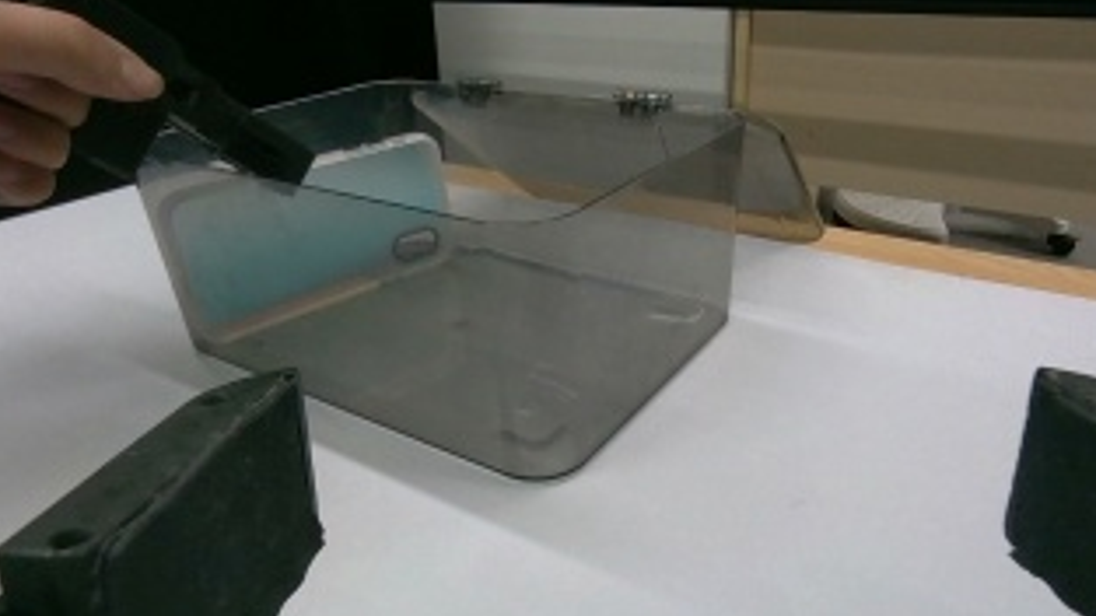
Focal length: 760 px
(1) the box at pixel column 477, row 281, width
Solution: 249 mm
